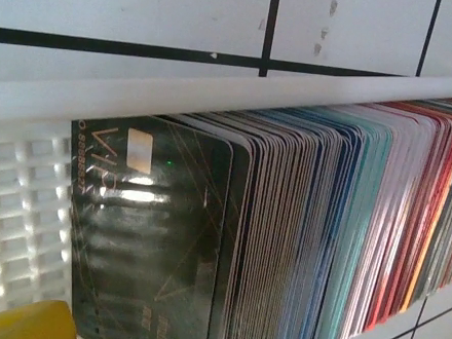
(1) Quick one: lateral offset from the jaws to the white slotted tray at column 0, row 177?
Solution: left 75mm
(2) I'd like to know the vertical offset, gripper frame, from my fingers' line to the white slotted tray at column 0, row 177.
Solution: up 20mm
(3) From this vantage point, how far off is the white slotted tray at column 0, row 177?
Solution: ~111mm
